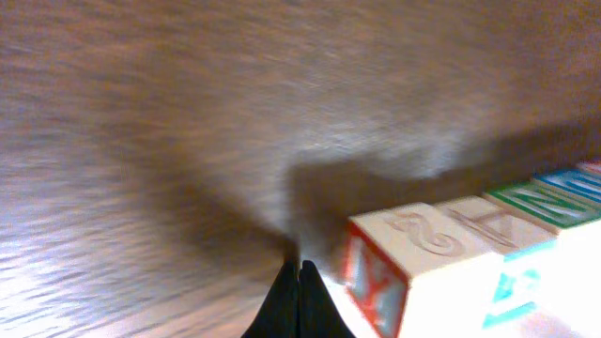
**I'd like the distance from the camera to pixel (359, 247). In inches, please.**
3.7 inches

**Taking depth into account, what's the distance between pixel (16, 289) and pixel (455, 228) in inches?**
4.5 inches

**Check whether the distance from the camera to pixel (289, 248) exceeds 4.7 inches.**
no

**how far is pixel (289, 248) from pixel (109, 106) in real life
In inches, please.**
2.4 inches

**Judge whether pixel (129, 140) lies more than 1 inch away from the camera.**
yes

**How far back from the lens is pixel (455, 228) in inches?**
3.6 inches

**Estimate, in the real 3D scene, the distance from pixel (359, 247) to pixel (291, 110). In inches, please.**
1.9 inches

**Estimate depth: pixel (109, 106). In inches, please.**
2.4 inches

